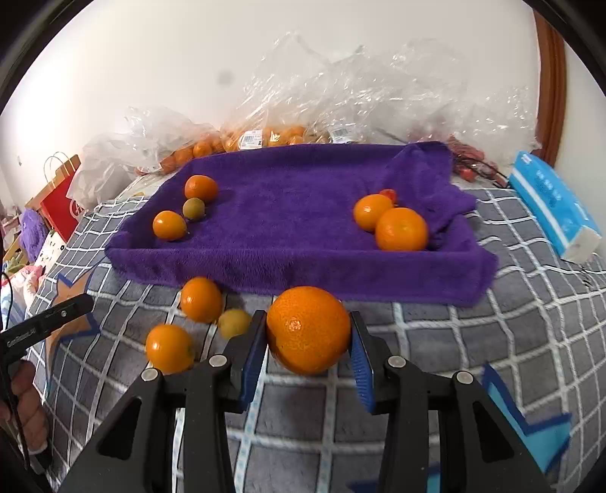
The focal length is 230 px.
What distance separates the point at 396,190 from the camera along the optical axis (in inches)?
9.27

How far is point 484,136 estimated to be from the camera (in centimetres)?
27.9

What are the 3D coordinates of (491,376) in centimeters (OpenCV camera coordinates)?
(11.7, 7.5, 10.0)

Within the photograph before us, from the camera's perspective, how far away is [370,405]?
63 mm

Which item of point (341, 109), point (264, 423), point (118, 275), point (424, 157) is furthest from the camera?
point (341, 109)

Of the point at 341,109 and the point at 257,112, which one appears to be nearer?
the point at 341,109

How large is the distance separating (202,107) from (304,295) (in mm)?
534

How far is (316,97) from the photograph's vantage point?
0.330 m

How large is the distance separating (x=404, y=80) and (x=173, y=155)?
433 mm

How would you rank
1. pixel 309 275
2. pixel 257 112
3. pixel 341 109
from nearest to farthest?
1. pixel 309 275
2. pixel 341 109
3. pixel 257 112

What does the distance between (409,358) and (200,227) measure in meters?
0.226

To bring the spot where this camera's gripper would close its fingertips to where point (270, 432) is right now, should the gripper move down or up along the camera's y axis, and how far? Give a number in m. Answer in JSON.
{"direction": "down", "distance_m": 0.056}

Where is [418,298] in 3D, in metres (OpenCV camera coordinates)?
(0.076, 0.027, 0.146)

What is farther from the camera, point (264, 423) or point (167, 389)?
point (264, 423)

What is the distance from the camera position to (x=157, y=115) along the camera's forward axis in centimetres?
28.2

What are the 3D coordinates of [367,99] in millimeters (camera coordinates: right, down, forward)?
(87, -231, 276)

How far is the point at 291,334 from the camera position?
9.5 centimetres

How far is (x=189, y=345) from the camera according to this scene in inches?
4.96

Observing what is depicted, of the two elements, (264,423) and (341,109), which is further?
(341,109)

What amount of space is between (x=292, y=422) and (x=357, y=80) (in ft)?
1.355

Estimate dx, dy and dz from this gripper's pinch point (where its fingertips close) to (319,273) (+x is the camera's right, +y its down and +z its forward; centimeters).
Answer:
(0.6, -2.7, 1.8)

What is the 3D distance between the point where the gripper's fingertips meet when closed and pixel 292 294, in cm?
3.0

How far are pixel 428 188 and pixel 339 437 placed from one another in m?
0.223

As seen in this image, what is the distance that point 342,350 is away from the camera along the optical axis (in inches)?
3.83

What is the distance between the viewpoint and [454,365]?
0.369 ft

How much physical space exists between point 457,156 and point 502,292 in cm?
24.0

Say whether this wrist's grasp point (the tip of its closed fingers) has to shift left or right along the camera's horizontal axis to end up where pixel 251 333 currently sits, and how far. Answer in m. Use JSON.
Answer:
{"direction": "left", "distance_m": 0.025}
